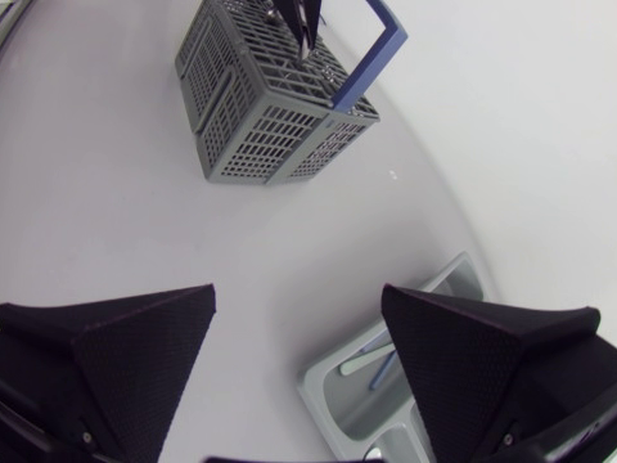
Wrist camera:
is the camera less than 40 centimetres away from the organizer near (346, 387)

yep

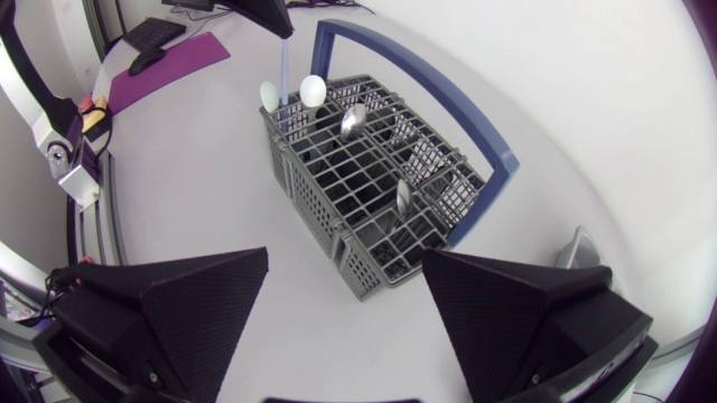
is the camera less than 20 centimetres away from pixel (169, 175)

nope

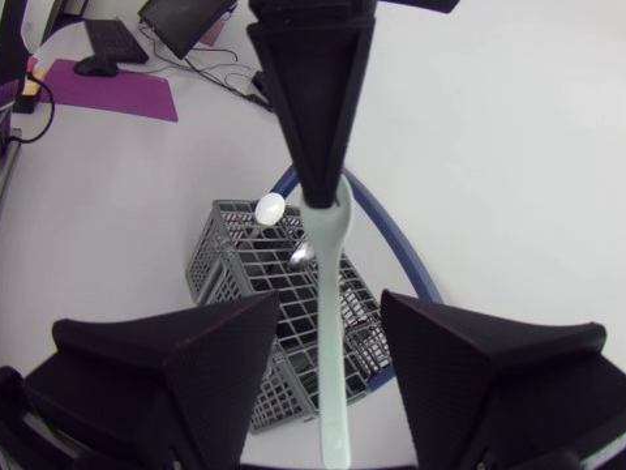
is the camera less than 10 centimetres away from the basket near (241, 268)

nope

